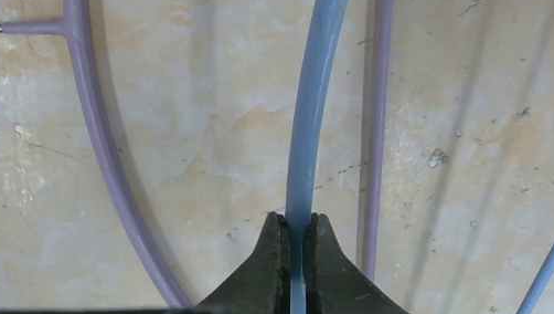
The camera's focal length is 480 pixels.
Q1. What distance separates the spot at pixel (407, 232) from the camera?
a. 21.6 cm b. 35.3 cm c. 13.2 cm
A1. a

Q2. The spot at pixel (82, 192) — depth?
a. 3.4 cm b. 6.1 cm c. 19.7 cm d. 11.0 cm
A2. c

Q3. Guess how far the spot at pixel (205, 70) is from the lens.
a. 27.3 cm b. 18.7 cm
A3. b

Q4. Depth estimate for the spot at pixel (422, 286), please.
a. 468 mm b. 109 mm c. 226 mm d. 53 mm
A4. c

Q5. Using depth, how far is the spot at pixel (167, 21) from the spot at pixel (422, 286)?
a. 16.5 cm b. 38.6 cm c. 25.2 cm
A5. a

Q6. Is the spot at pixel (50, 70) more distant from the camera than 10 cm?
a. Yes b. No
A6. a

